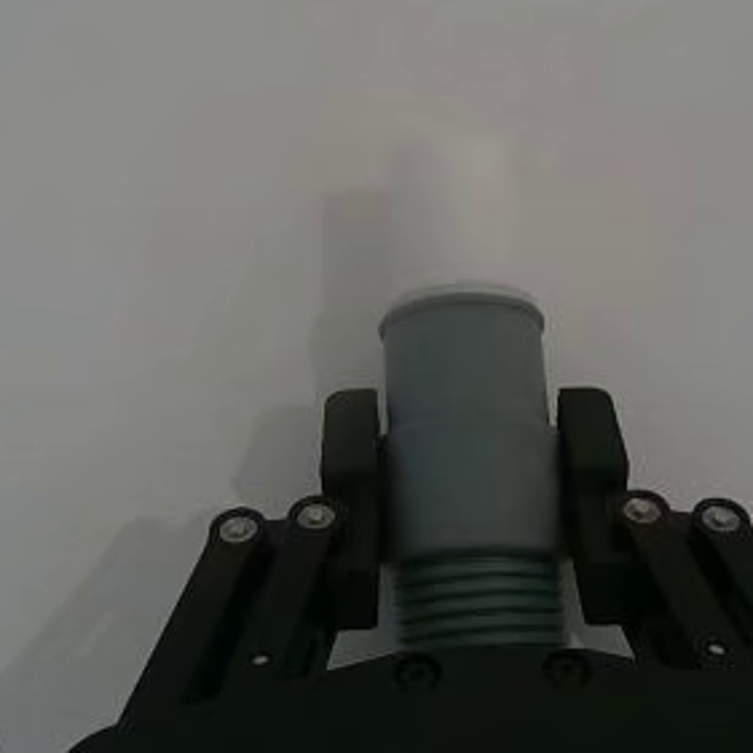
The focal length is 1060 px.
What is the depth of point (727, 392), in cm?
18.4
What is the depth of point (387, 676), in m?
0.110
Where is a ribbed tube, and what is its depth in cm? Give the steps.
Position in the image: (497, 598)
Edge pixels: (397, 603), (558, 597)
Span in the image = √((558 - 397)² + (603 - 597)²) = 161 px
Real span ≈ 2.3 cm
Depth = focal length × real span / span in the image = 1060 × 2.3 / 161 = 15.1 cm
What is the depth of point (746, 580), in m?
0.138
